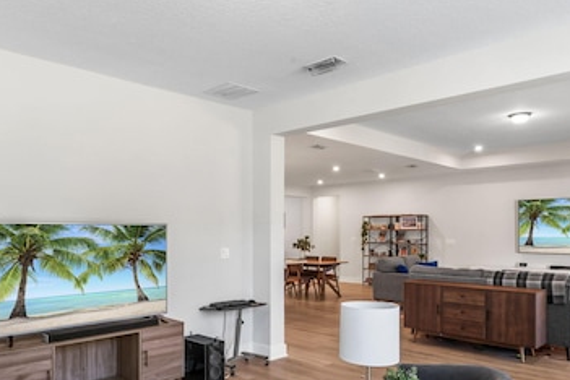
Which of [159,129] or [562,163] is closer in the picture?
[159,129]

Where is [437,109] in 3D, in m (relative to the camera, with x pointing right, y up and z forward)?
(1.80, 0.93, 5.94)

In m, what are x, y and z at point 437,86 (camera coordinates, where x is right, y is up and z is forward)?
(1.19, 0.80, 3.94)

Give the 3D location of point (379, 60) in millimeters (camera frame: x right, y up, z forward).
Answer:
(732, 1006, 3950)

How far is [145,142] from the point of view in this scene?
443 centimetres

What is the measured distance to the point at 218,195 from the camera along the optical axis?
5057 mm

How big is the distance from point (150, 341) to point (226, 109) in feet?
8.46

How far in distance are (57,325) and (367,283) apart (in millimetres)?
9323

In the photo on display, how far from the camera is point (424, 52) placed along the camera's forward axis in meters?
3.79

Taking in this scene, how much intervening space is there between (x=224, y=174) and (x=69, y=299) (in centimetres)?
218

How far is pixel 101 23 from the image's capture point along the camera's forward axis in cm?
316

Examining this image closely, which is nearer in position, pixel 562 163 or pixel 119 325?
pixel 119 325

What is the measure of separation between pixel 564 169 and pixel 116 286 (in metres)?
8.44

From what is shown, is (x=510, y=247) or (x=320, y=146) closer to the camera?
(x=320, y=146)

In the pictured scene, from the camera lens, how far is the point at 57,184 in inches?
149

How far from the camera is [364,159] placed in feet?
27.9

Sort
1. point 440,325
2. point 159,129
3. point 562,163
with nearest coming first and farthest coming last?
point 159,129
point 440,325
point 562,163

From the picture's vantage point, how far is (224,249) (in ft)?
16.6

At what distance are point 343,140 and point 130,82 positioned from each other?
124 inches

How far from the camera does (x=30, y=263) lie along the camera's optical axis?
10.8ft

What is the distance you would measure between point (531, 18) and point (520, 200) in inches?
279

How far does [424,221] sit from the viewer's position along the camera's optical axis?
35.8 feet

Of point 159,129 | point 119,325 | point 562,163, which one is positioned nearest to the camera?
point 119,325
